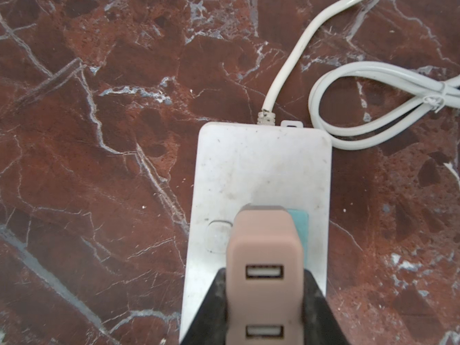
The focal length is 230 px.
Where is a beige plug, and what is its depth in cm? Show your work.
Pixel: (264, 250)
Edges: (226, 279), (303, 279)
Size in the image = 303 − 226 = 77 px
True size ≈ 2.5 cm
Depth = focal length × true size / size in the image = 230 × 2.5 / 77 = 7.5 cm
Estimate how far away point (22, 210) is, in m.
0.170
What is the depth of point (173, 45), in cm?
17.7
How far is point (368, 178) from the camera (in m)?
0.159
